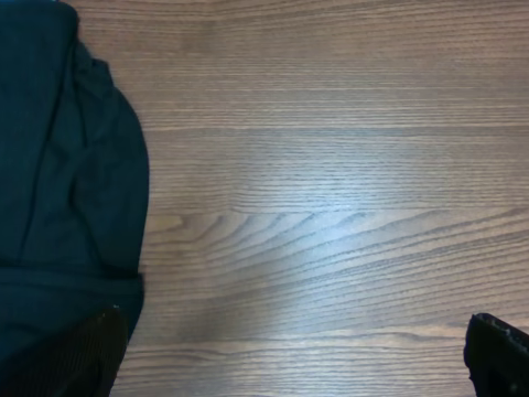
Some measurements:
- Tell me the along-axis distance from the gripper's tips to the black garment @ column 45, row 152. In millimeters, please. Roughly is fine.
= 231
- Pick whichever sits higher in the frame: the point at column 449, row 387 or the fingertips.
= the fingertips
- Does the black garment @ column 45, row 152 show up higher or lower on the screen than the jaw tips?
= higher
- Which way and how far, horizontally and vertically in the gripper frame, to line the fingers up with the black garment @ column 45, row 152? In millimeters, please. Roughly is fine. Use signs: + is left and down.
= 225, 30
